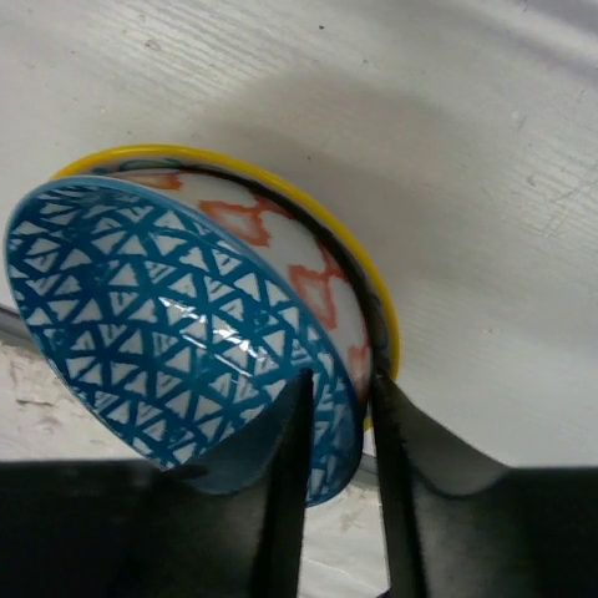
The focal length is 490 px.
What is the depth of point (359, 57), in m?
0.149
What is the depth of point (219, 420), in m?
0.184
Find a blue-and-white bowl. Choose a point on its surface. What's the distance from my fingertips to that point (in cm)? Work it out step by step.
Where the fingertips would meet: pixel (344, 365), depth ≈ 14.9 cm
Blue-and-white bowl: pixel (152, 310), depth ≈ 17.6 cm
Ahead = object depth - fingertip depth = 17.6 - 14.9 = 2.7 cm
Right of the fingertips ≈ -6.9 cm
Down from the fingertips ≈ -1.6 cm
Distance = √(ahead² + right² + down²) = √(2.7² + (-6.9)² + (-1.6)²) = 7.6 cm
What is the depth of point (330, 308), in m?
0.124
